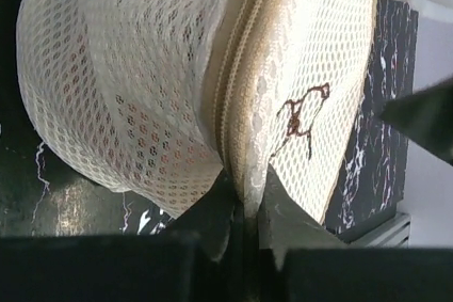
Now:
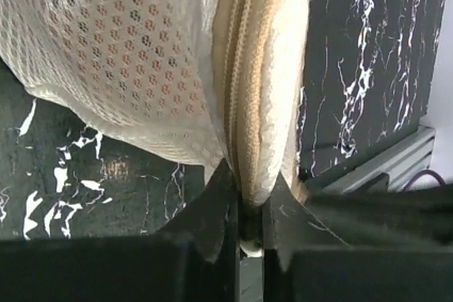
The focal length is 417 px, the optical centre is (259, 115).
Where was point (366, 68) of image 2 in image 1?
[360, 149]
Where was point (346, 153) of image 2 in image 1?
[347, 223]
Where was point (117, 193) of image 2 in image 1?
hidden
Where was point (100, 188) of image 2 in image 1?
hidden
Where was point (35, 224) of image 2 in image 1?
hidden
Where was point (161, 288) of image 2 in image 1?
on the gripper
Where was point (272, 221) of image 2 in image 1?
on the gripper
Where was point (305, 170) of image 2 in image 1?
hidden
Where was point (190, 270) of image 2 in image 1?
on the gripper
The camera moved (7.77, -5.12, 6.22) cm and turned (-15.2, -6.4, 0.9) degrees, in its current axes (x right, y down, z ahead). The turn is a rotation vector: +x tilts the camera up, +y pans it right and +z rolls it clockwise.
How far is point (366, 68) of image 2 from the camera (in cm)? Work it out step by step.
In image 1: (360, 149)
Lens distortion: small
With the camera's turn undone = (360, 149) rotated by (15.2, 6.4, -0.9) degrees = (413, 34)
Disparity in x = 413 - 366 = 47 px
Pixels from centre = 413 - 259 = 154 px
Depth = (focal length · move right - pixels from centre · move ahead) / disparity = (417 · 7.77 - 154 · 6.22) / 47 = (3240.09 - 957.88) / 47 = 2282.21 / 47 = 48.6 cm
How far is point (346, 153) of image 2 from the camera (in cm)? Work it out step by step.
In image 1: (347, 223)
Lens distortion: small
With the camera's turn undone = (347, 223) rotated by (15.2, 6.4, -0.9) degrees = (394, 110)
Disparity in x = 394 - 346 = 48 px
Pixels from centre = 394 - 259 = 135 px
Depth = (focal length · move right - pixels from centre · move ahead) / disparity = (417 · 7.77 - 135 · 6.22) / 48 = (3240.09 - 839.7) / 48 = 2400.39 / 48 = 50.0 cm
